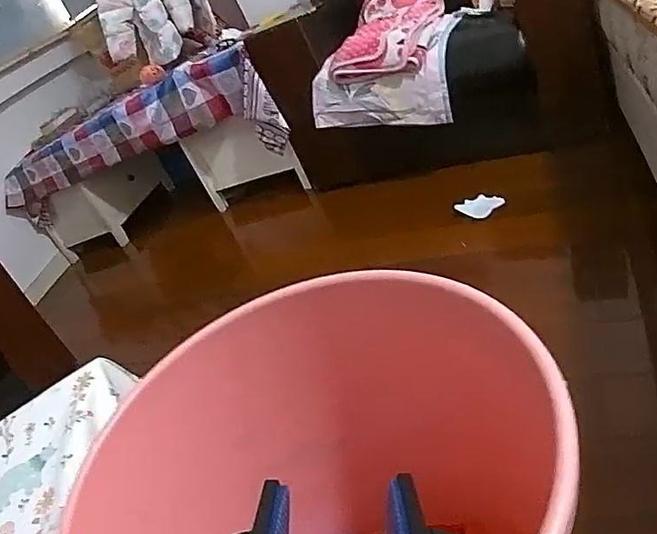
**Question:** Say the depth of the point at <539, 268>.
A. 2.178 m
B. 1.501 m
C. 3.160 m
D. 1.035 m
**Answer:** D

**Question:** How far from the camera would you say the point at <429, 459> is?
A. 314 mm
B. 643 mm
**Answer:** A

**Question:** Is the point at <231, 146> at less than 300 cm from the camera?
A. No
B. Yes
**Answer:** B

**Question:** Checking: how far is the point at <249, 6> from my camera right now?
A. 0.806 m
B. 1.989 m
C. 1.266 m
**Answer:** B

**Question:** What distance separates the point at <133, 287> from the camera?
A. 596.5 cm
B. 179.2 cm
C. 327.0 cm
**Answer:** B

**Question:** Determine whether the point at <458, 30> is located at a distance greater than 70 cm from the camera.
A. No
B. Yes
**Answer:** B

